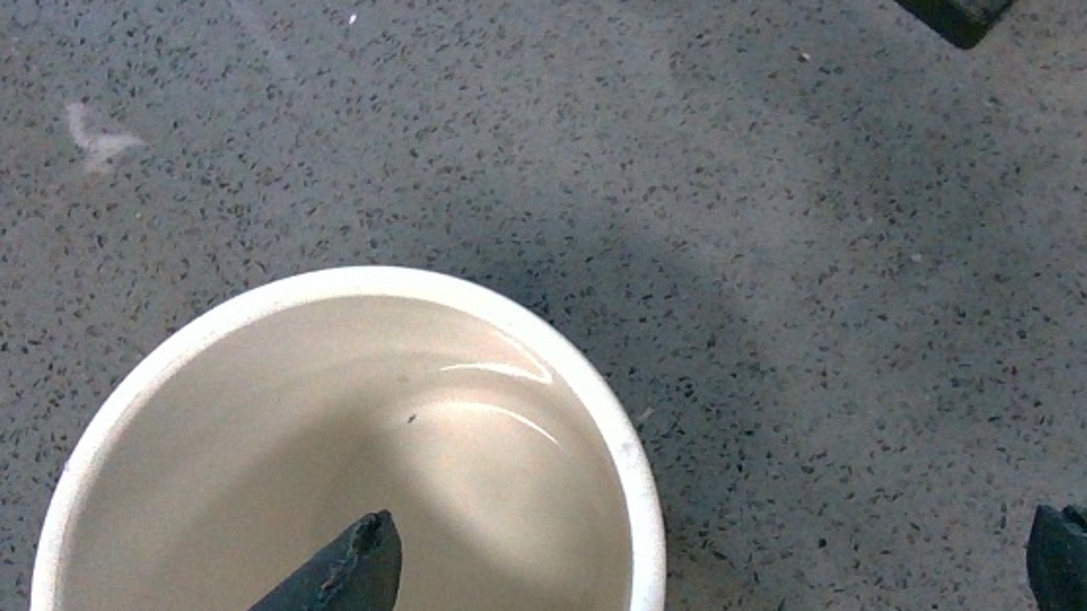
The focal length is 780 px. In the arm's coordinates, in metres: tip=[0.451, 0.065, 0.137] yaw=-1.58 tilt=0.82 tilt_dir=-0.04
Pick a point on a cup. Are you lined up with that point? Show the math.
Cup: at (555, 582)
Spot straight below the gripper: (670, 539)
Error right in the image ≈ -0.021 m
Error up in the image ≈ -0.006 m
Image right, in the arm's axes = (cos(yaw), sin(yaw)) = (cos(-1.58), sin(-1.58)) = (-0.009, -1.000)
Image up, in the arm's axes = (-sin(yaw), cos(yaw)) = (1.000, -0.009)
Move = error right · image right + error up · image up = -0.021 · (-0.009, -1.000) + (-0.006) · (1.000, -0.009) = (-0.006, 0.021) m
New position = tip + move = (0.451, 0.065) + (-0.006, 0.021) = (0.445, 0.086) m
Length of the move = √((-0.006)² + 0.021²) = 0.022 m
Lined up (within 0.02 m)? 0.022 ≥ 0.02, so no
